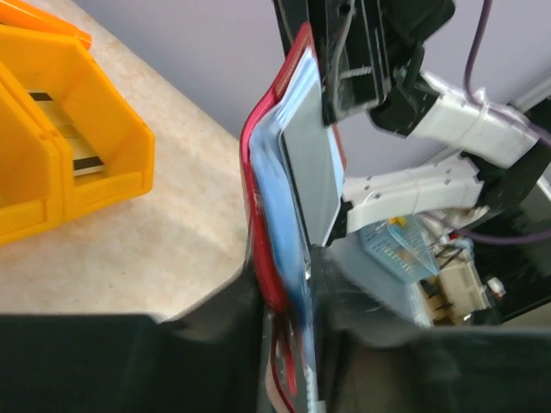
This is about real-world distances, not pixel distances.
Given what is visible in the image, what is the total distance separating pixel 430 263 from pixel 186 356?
3.192 ft

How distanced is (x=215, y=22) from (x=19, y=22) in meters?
0.316

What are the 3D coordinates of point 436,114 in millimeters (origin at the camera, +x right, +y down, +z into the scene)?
(173, -100, 391)

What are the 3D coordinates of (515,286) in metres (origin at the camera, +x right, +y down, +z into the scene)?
(2.575, 0.855, 3.840)

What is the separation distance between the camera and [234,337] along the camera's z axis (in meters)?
0.073

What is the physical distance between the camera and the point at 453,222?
1.842ft

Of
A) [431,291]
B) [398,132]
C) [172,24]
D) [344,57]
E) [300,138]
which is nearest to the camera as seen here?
[300,138]

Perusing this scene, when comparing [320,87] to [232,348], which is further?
[320,87]

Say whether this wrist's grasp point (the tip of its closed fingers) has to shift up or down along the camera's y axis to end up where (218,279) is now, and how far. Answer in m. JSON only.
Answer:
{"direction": "down", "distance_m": 0.073}

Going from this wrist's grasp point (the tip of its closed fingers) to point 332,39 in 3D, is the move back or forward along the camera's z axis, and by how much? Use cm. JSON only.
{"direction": "forward", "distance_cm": 6.9}

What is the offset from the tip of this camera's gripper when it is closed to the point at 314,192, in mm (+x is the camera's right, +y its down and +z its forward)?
(14, -27, 49)

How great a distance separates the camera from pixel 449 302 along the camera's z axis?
292.0 cm

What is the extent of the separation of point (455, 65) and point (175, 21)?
1.748 feet

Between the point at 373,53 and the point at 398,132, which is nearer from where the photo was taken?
the point at 373,53

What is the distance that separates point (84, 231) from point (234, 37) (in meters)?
0.473

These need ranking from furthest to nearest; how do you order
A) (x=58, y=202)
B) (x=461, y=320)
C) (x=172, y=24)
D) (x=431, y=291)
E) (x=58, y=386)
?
(x=431, y=291), (x=461, y=320), (x=172, y=24), (x=58, y=202), (x=58, y=386)

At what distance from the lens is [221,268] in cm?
49.5

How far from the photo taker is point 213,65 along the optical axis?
72.1cm

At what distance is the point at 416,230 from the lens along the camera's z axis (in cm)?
101.2

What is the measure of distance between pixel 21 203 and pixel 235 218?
301mm

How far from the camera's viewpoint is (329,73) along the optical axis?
8.07 inches

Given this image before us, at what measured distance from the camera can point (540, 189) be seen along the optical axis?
90.0 centimetres

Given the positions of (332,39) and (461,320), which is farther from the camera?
(461,320)

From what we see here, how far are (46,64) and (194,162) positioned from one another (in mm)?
234

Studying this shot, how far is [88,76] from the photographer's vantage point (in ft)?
1.359

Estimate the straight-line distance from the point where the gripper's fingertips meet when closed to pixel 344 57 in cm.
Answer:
15.5

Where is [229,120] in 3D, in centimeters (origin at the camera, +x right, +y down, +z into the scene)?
(-9.6, -18.1, 79.0)
